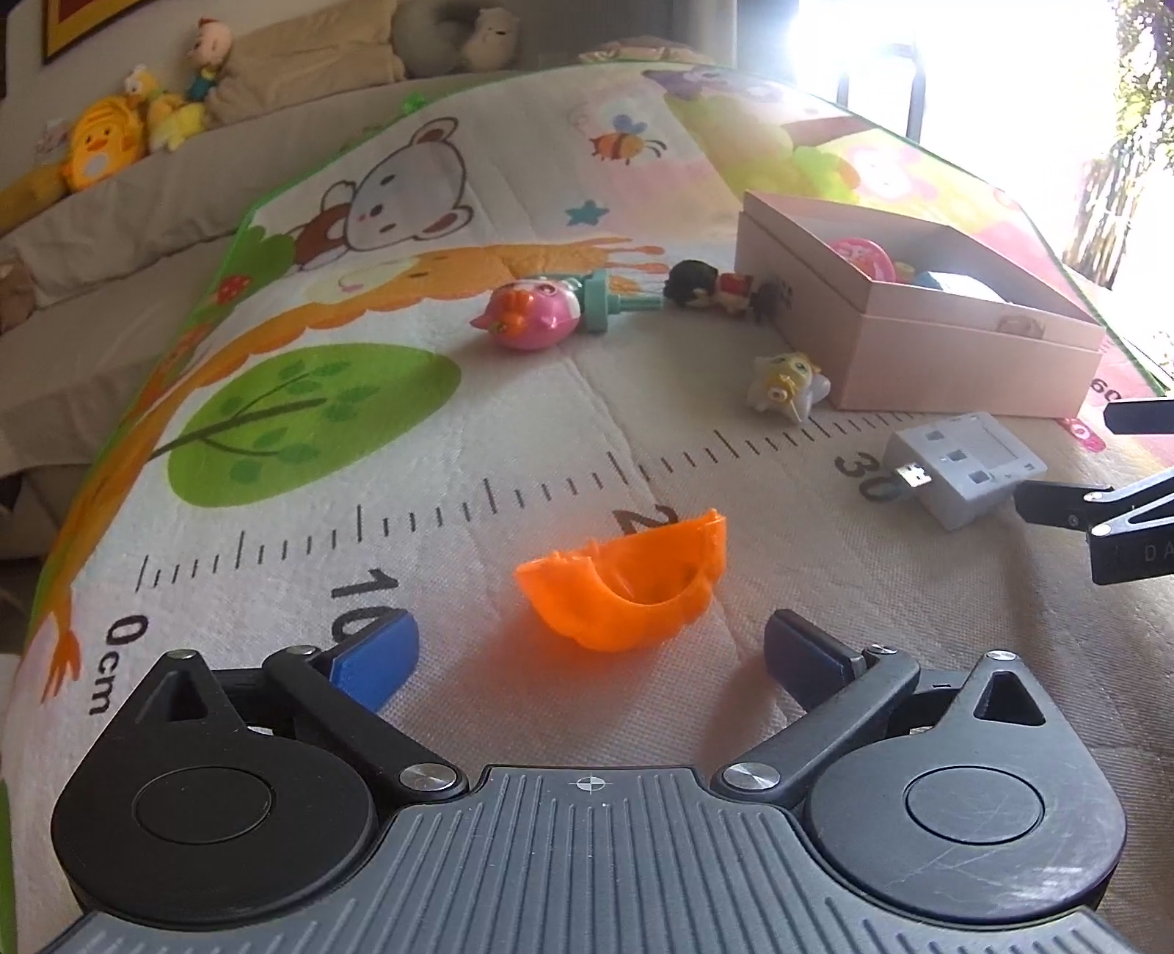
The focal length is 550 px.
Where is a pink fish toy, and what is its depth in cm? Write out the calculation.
Pixel: (532, 312)
Endpoints: (481, 314), (580, 314)
Size in the image = 580 - 481 = 99 px
True size ≈ 5.1 cm
Distance from the camera = focal length * true size / size in the image = 550 * 5.1 / 99 = 28.3 cm
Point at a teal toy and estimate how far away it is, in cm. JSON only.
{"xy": [601, 303], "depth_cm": 28.7}
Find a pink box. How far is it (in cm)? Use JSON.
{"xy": [890, 346], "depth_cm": 22.1}
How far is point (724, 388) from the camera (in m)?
0.260
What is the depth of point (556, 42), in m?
1.039
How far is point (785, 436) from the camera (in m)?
0.230
